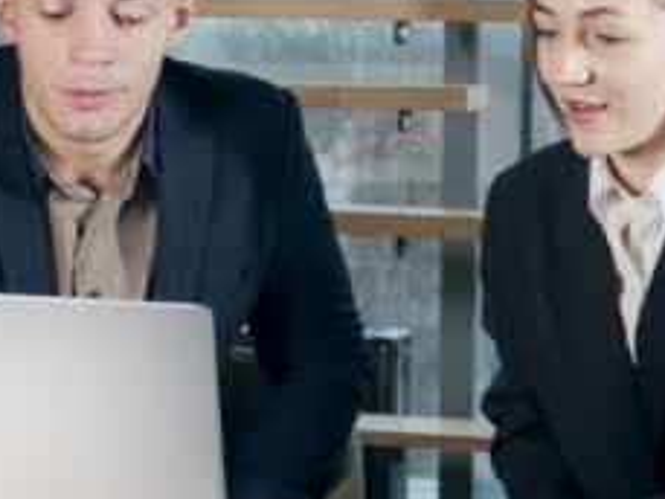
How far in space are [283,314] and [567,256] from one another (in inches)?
13.6

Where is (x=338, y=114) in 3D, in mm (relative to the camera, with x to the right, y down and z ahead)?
(9, -217, 3746)

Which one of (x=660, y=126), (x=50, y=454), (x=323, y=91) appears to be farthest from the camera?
(x=323, y=91)

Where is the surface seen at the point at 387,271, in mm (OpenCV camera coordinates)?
(89, 35, 3774)

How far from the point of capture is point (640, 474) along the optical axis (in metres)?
2.29

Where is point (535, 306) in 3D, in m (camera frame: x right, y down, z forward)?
(0.20, 0.06, 2.35)

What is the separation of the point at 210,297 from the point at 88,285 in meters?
0.13

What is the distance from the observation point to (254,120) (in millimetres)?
2527

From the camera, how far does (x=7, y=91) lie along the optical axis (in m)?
2.43

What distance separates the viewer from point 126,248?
247cm

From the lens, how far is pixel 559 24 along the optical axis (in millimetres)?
2258

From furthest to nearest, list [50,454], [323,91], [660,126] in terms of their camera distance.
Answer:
[323,91]
[660,126]
[50,454]

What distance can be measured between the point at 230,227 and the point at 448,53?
1184 mm

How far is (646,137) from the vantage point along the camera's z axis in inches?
89.0

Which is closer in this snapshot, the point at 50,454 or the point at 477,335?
the point at 50,454

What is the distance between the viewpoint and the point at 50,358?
154 cm

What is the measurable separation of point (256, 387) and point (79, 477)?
36.2 inches

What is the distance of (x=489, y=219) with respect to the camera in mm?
2461

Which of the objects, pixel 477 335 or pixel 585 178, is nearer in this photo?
pixel 585 178

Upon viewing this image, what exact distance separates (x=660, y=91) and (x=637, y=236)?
6.2 inches

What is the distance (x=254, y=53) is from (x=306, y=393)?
4.77 ft

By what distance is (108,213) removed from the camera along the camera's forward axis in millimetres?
2431

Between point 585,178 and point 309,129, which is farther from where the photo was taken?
point 309,129
